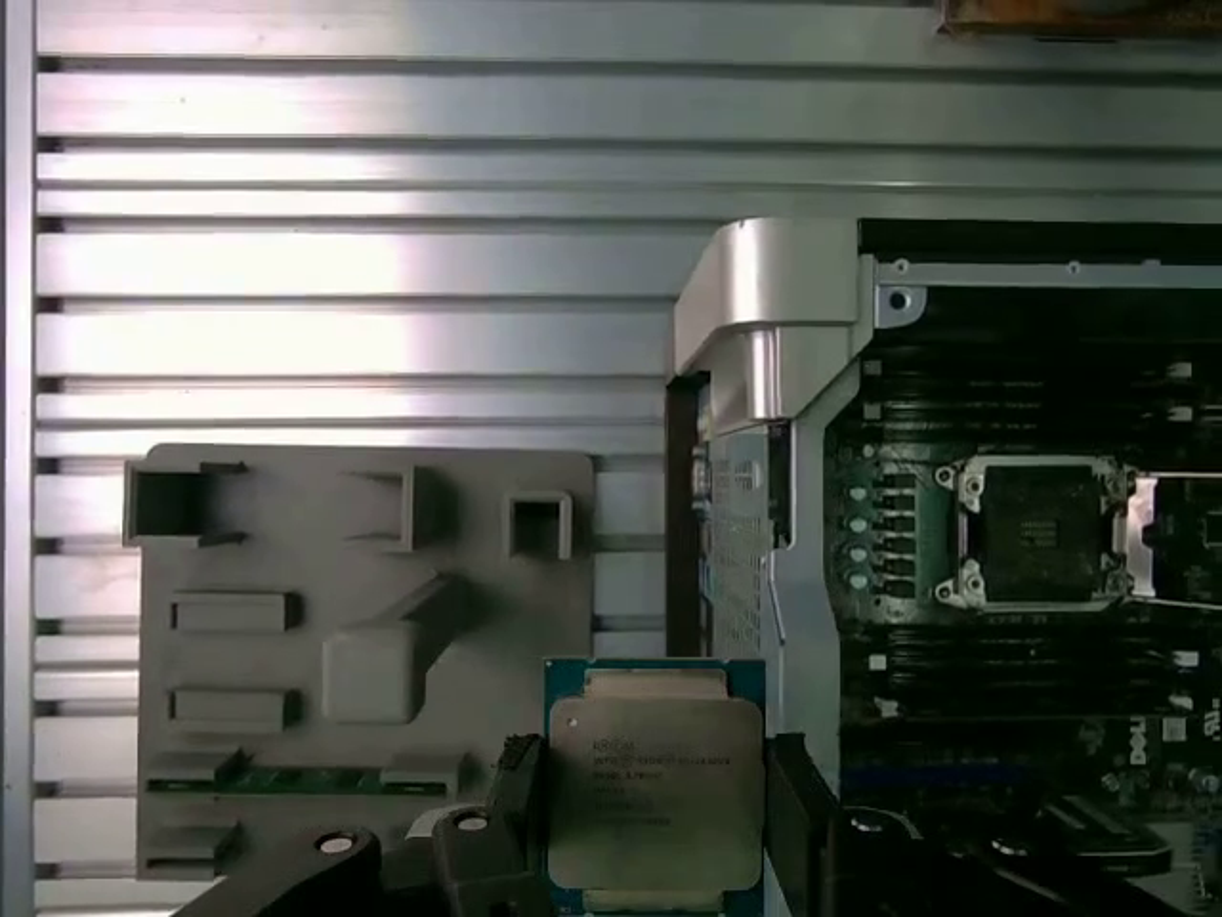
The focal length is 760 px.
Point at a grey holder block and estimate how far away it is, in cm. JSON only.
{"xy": [375, 660], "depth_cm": 22.9}
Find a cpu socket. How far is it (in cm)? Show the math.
Location: (1041, 516)
Edge pixels: (956, 533), (1124, 535)
Span in the image = √((1124 - 956)² + (535 - 533)²) = 168 px
Actual span ≈ 8.2 cm
Distance = focal length × actual span / span in the image = 760 × 8.2 / 168 = 37.1 cm
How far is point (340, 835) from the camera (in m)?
0.105
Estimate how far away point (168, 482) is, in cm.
34.9
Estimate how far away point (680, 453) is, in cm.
35.9
